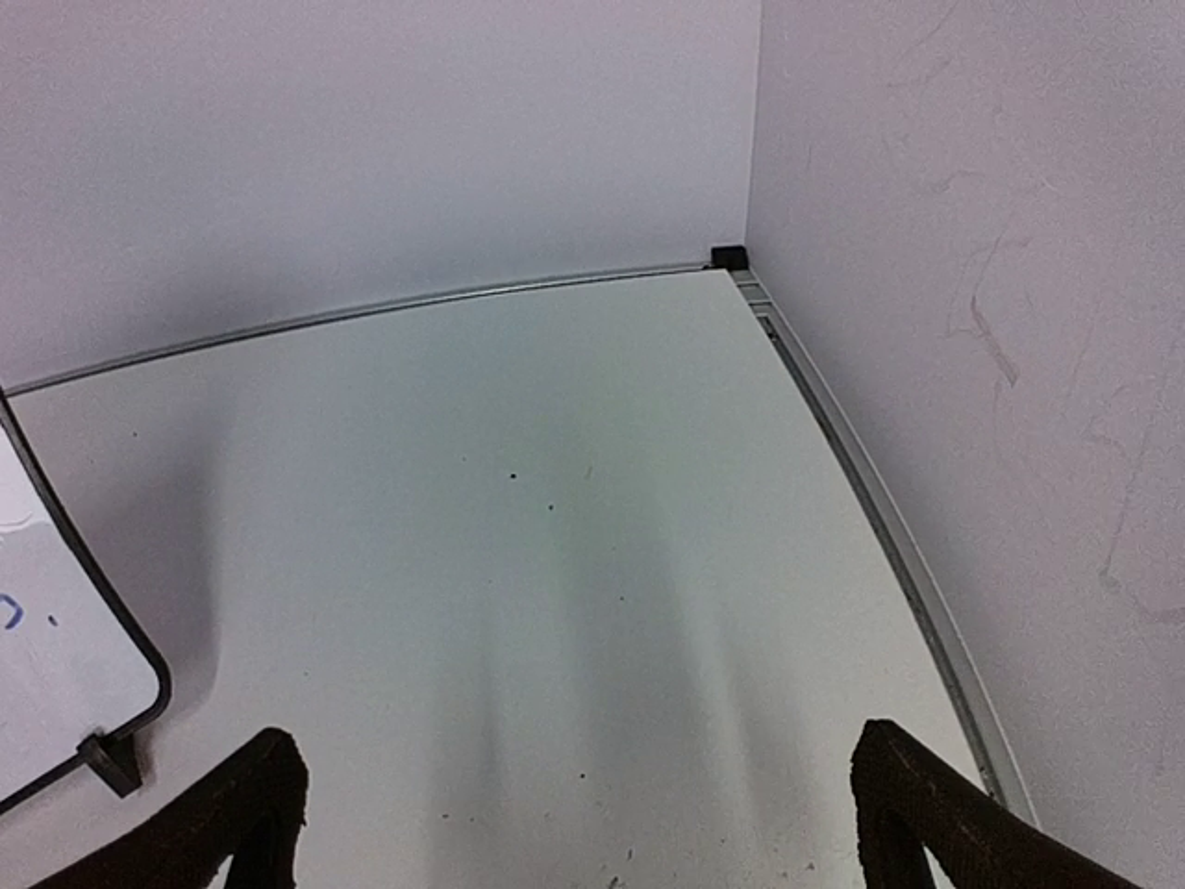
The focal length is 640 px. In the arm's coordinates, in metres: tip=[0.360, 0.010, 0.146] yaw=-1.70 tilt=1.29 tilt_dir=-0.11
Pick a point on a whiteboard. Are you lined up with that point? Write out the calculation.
Whiteboard: pixel (84, 675)
Spot straight below the gripper: (609, 887)
Error right in the image ≈ -0.222 m
Error up in the image ≈ 0.051 m
Image right, in the arm's axes = (cos(yaw), sin(yaw)) = (cos(-1.70), sin(-1.70)) = (-0.129, -0.992)
Image up, in the arm's axes = (-sin(yaw), cos(yaw)) = (0.992, -0.129)
Move = error right * image right + error up * image up = -0.222 * (-0.129, -0.992) + 0.051 * (0.992, -0.129) = (0.079, 0.214) m
New position = tip + move = (0.360, 0.010) + (0.079, 0.214) = (0.439, 0.224) m
Distance to move = sqrt(0.079^2 + 0.214^2) = 0.228 m
Lined up (within 0.02 m)? 0.228 >= 0.02, so no
